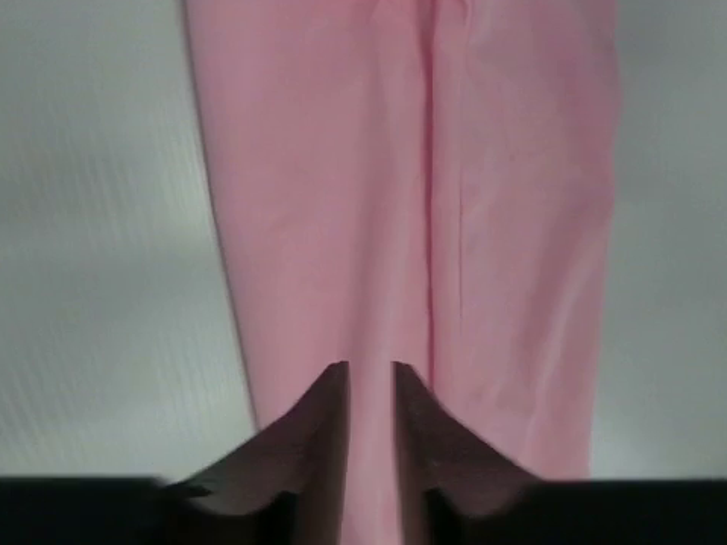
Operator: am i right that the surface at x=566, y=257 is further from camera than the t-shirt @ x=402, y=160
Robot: Yes.
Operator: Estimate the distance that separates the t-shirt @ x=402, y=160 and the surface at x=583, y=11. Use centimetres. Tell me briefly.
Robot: The distance of the t-shirt @ x=402, y=160 from the surface at x=583, y=11 is about 12.1 centimetres.
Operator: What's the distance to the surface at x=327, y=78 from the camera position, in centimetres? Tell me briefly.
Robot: The camera sees the surface at x=327, y=78 at a depth of 25.3 centimetres.
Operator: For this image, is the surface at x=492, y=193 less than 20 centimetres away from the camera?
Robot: No.
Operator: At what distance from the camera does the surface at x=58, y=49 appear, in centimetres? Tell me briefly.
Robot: From the viewpoint of this photo, the surface at x=58, y=49 is 21.8 centimetres away.
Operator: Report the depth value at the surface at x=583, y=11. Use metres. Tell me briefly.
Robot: From the viewpoint of this photo, the surface at x=583, y=11 is 0.298 metres away.
